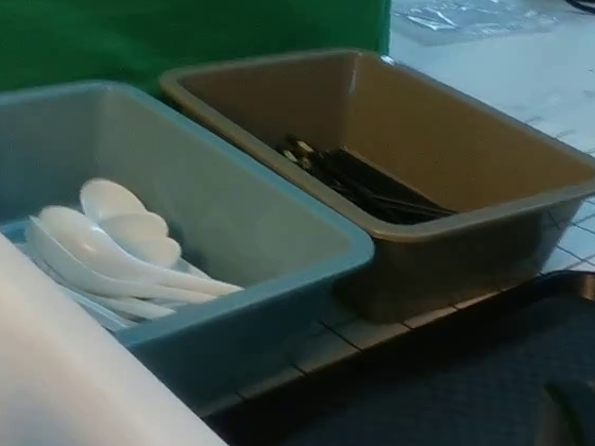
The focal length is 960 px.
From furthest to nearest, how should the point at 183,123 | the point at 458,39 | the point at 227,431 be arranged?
the point at 458,39
the point at 183,123
the point at 227,431

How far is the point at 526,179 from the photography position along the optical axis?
735 millimetres

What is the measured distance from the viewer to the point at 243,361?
0.541 meters

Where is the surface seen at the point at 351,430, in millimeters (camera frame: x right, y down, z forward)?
(30, 115, 537)

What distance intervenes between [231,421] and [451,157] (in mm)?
345

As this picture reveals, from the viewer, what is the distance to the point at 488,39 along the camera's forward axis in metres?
1.215

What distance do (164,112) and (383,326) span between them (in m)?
0.218

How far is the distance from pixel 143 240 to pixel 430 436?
228 mm

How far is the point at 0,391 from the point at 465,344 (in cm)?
32.6

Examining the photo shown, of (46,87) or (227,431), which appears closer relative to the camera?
(227,431)

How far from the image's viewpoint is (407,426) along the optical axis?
547 millimetres

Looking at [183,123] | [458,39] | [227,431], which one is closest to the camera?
[227,431]

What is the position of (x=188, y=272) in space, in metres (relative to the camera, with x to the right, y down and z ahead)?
(-0.072, 0.033, 0.634)

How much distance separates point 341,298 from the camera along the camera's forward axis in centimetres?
64.6

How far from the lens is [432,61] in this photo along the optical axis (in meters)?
1.121

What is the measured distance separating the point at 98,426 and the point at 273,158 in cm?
33.4

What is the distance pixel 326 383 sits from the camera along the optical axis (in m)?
0.571

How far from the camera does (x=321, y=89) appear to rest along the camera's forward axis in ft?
2.747

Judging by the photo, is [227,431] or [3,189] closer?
[227,431]

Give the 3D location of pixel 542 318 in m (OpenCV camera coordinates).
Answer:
(0.165, 0.064, 0.660)

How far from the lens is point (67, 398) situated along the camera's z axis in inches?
13.68

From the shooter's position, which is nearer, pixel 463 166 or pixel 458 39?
pixel 463 166

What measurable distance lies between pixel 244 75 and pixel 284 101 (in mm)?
50
